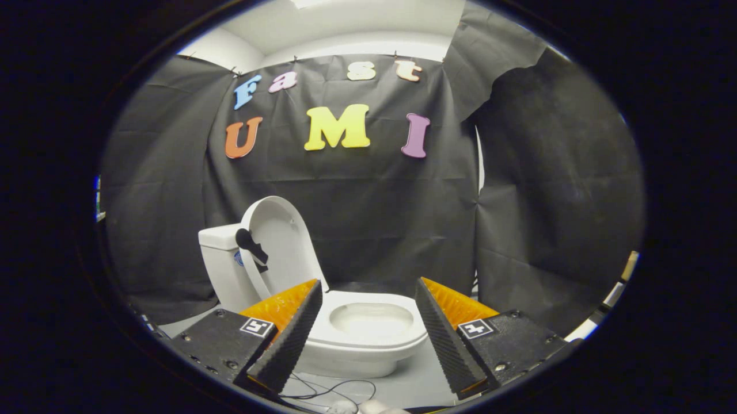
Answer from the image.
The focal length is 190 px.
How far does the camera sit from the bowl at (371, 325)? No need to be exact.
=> It's roughly 50 cm from the lens.
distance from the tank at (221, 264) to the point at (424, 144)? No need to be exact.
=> Around 118 cm, point to point.
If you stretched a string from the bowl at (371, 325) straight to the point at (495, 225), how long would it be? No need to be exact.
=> Around 80 cm.
